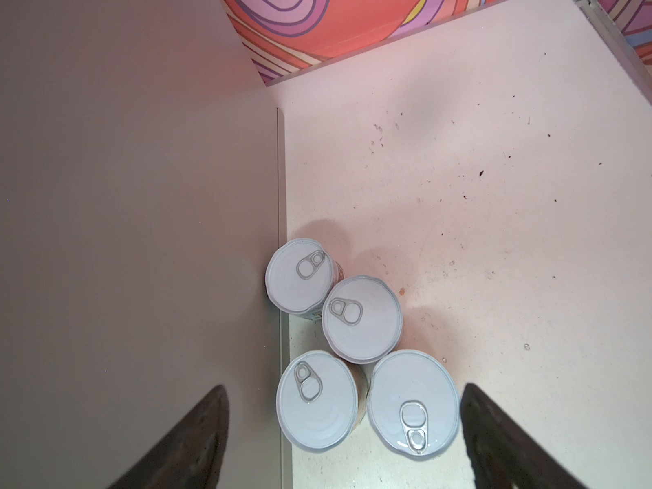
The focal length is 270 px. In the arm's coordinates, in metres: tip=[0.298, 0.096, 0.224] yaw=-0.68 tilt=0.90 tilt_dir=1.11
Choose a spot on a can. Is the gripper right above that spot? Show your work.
Can: pixel (414, 394)
Where the gripper would land: (385, 380)
Error right in the image ≈ 0.022 m
Error up in the image ≈ -0.009 m
Image right, in the arm's axes = (cos(yaw), sin(yaw)) = (cos(-0.68), sin(-0.68)) = (0.778, -0.629)
Image up, in the arm's axes = (-sin(yaw), cos(yaw)) = (0.629, 0.778)
Move = error right * image right + error up * image up = 0.022 * (0.778, -0.629) + (-0.009) * (0.629, 0.778) = (0.011, -0.021) m
Target = tip + move = (0.298, 0.096) + (0.011, -0.021) = (0.309, 0.075) m
Distance to move = sqrt(0.011^2 + (-0.021)^2) = 0.024 m
Lined up (within 0.02 m)? 0.024 >= 0.02, so no
